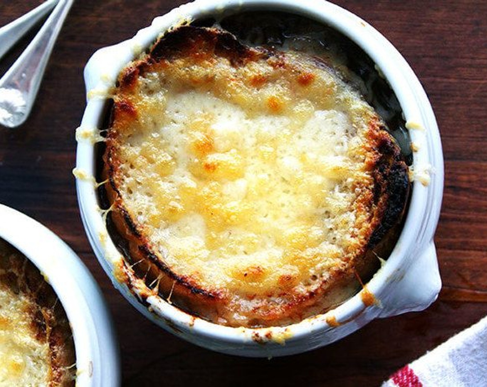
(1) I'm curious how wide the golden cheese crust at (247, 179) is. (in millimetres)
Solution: Approximately 90 mm
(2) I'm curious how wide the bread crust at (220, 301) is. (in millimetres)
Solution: Approximately 96 mm
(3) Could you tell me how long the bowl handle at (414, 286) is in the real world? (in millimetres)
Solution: Approximately 26 mm
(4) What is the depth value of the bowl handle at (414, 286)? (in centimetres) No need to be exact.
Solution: Approximately 44 cm
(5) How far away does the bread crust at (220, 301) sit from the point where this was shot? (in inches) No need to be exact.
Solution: Approximately 17 in
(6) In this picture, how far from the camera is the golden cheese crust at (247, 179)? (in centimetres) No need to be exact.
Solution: Approximately 44 cm
